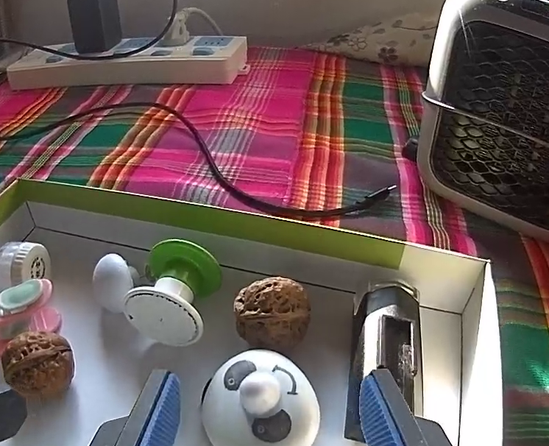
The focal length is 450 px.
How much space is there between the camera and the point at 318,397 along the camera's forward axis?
0.164 metres

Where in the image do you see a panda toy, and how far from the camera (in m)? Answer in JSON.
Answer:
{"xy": [262, 421], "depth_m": 0.136}

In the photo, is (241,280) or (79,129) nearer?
(241,280)

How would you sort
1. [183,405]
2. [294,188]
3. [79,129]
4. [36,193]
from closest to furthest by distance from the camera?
[183,405] < [36,193] < [294,188] < [79,129]

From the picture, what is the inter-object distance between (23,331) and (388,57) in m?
0.420

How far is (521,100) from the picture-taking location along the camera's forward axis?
20.1cm

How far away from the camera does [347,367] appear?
0.571 feet

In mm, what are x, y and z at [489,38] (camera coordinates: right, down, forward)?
(106, -94, 195)

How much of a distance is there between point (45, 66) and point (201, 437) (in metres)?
0.409

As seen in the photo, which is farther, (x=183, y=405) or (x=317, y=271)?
(x=317, y=271)

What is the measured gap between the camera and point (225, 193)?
26.2 cm

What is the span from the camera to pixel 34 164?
0.972 feet

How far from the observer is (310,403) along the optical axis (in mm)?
141

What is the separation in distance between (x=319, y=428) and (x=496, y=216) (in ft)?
0.530

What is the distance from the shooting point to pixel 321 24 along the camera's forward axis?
0.498 meters

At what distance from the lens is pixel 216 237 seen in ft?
0.668

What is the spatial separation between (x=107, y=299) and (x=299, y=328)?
0.272 feet

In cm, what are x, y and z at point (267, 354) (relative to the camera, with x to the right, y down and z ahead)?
(-0.2, 4.7, 15.7)
